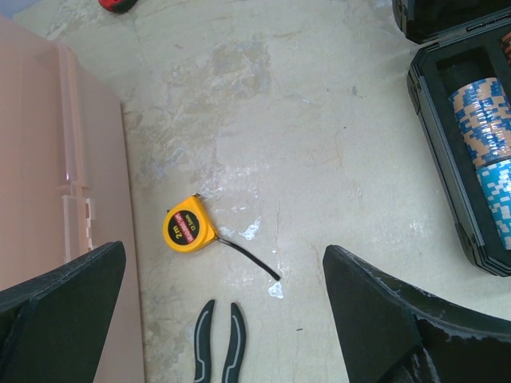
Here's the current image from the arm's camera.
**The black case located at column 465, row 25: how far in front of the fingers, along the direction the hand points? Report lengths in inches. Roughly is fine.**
9

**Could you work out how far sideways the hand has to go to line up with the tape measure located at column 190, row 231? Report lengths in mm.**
left by 50

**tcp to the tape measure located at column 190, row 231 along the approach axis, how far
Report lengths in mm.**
147

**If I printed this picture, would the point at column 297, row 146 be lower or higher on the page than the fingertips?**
higher

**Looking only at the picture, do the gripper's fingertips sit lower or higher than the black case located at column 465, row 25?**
lower

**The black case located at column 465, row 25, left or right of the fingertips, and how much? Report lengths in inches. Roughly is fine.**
right by 8

